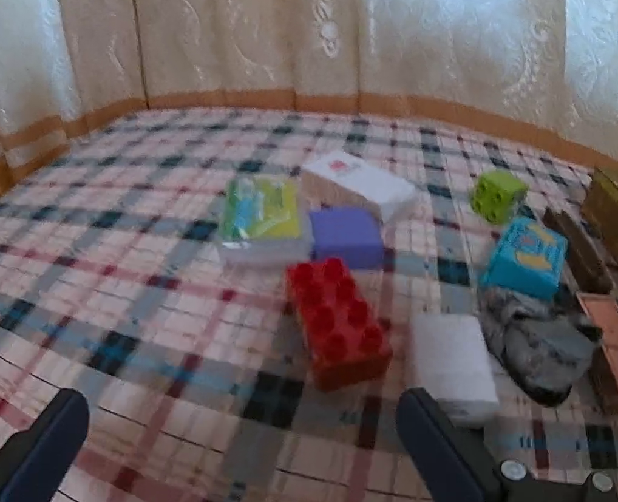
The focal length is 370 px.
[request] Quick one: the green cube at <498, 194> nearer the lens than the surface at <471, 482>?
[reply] No
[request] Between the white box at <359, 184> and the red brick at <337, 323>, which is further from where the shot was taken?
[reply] The white box
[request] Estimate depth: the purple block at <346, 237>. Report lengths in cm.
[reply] 21.1 centimetres
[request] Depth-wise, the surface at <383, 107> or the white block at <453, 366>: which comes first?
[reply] The white block at <453, 366>
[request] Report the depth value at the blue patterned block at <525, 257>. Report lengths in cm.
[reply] 18.4 centimetres
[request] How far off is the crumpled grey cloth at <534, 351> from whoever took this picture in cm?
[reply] 13.8 centimetres
